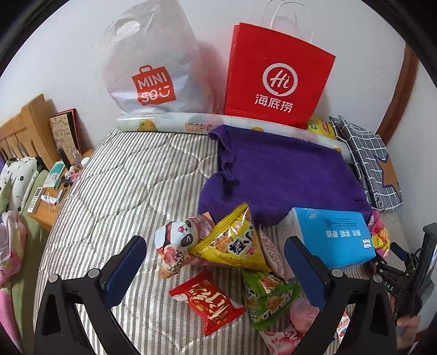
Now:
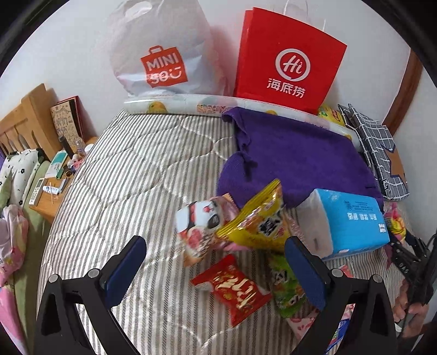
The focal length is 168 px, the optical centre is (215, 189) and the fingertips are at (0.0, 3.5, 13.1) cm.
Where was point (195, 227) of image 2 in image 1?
[170, 245]
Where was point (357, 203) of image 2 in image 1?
[339, 219]
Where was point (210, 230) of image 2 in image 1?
[183, 248]
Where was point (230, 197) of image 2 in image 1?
[210, 216]
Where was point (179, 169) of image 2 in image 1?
[164, 188]
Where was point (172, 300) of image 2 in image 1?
[153, 308]
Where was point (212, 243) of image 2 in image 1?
[185, 259]
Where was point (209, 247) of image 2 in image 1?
[182, 263]
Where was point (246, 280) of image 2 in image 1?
[219, 294]
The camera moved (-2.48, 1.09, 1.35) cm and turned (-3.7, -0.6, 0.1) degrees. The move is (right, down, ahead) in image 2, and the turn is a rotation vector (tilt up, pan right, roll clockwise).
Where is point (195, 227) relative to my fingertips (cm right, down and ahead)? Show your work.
Same point in image 1: (170, 245)
Lens distortion: too large to triangulate
Estimated depth: about 14.2 cm
Right of the camera = (x - centre x) * depth / focal length = (195 - 215) * 14.2 / 168 = -1.7 cm
Down from the camera = (y - centre y) * depth / focal length = (227 - 189) * 14.2 / 168 = 3.2 cm
From the fingertips = (right, down, depth) - fingertips = (-1.7, 3.2, 14.2) - (0.0, 3.5, 13.1) = (-1.7, -0.3, 1.1) cm
Would the fingertips close on that exact spot? maybe
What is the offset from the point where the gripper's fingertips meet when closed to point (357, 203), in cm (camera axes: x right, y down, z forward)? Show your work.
Same point in image 1: (339, 219)
Lens distortion: too large to triangulate
Estimated depth: about 17.5 cm
Right of the camera: about 20.2 cm
Down from the camera: about 1.9 cm
From the fingertips = (right, down, depth) - fingertips = (20.2, 1.9, 17.5) - (0.0, 3.5, 13.1) = (20.2, -1.6, 4.4) cm
Would the fingertips close on that exact spot? no
